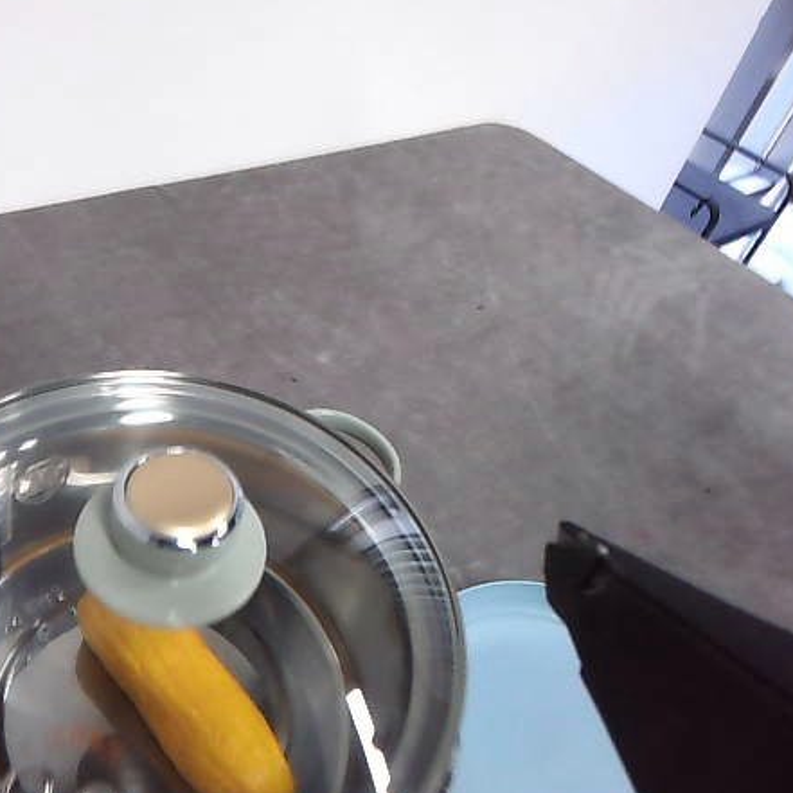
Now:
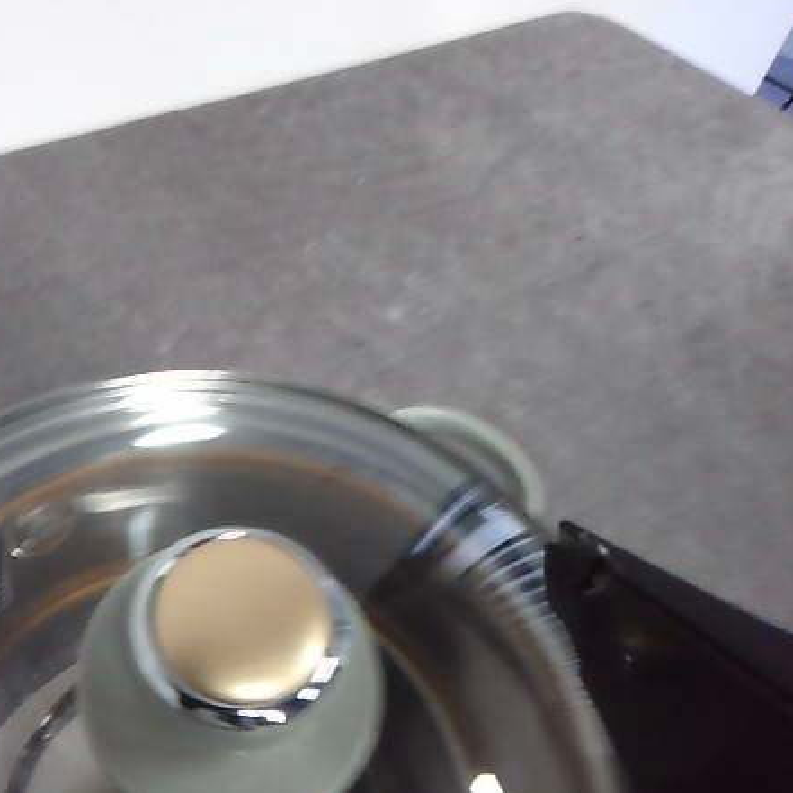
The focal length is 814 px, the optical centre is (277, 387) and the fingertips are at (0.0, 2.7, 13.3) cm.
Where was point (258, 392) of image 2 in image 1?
[205, 389]
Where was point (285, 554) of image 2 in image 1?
[210, 464]
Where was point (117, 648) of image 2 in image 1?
[104, 519]
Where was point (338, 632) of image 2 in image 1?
[239, 510]
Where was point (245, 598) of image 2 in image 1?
[184, 487]
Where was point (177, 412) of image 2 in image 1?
[143, 401]
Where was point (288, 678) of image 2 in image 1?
[207, 530]
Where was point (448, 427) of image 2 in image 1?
[345, 423]
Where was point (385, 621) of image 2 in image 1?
[293, 575]
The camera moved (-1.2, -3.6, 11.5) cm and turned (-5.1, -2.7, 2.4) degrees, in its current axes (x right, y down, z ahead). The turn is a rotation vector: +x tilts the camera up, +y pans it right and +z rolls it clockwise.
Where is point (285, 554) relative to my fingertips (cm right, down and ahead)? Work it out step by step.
In image 1: (210, 464)
Lens distortion: small
Without the rotation = (210, 464) rotated by (5.1, 2.7, -2.4) degrees = (250, 393)
Parallax in y = 393 - 554 = -161 px
Pixels from centre = 393 - 387 = 6 px
Depth = (focal length × move down - pixels from centre × move ahead) / parallax = (814 × (-3.6) - 6 × 11.5) / (-161) = (-2930.4 - 69) / (-161) = -2999.4 / (-161) = 18.6 cm
Right of the camera = (x - centre x) × depth / focal length = (285 - 277) × 18.6 / 814 = 0.2 cm
Down from the camera = (y - centre y) × depth / focal length = (554 - 387) × 18.6 / 814 = 3.8 cm
From the fingertips = (right, down, depth) - fingertips = (0.2, 3.8, 18.6) - (0.0, 2.7, 13.3) = (0.2, 1.1, 5.3) cm
Would the fingertips close on that exact spot? no
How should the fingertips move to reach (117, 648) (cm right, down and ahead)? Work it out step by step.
In image 1: (104, 519)
Lens distortion: small
Without the rotation = (104, 519) rotated by (5.1, 2.7, -2.4) degrees = (149, 451)
Parallax in y = 451 - 648 = -197 px
Pixels from centre = 451 - 387 = 64 px
Depth = (focal length × move down - pixels from centre × move ahead) / parallax = (814 × (-3.6) - 64 × 11.5) / (-197) = (-2930.4 - 736) / (-197) = -3666.4 / (-197) = 18.6 cm
Right of the camera = (x - centre x) × depth / focal length = (117 - 277) × 18.6 / 814 = -3.7 cm
Down from the camera = (y - centre y) × depth / focal length = (648 - 387) × 18.6 / 814 = 6.0 cm
From the fingertips = (right, down, depth) - fingertips = (-3.7, 6.0, 18.6) - (0.0, 2.7, 13.3) = (-3.7, 3.3, 5.3) cm
Would the fingertips close on that exact spot? no
